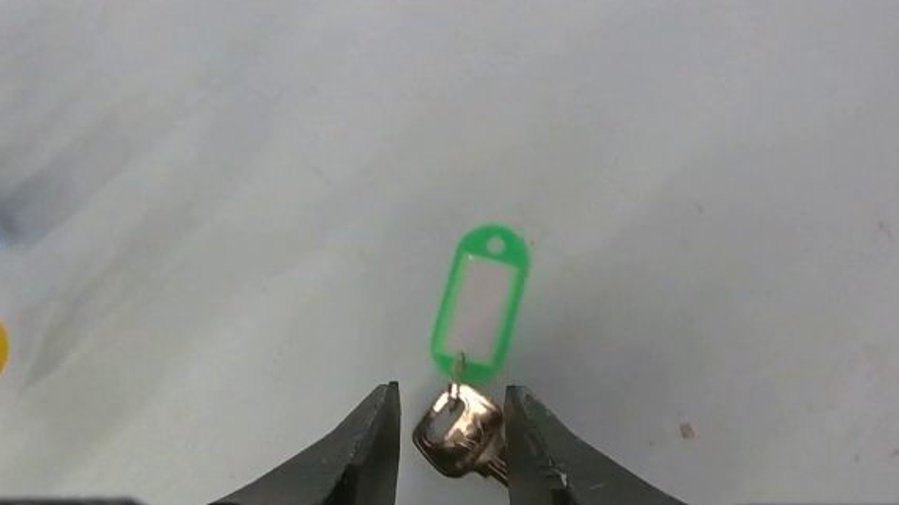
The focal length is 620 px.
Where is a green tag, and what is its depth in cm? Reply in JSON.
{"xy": [474, 323], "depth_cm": 18.4}
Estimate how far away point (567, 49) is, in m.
0.206
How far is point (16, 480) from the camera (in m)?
0.181
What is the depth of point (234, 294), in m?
0.191
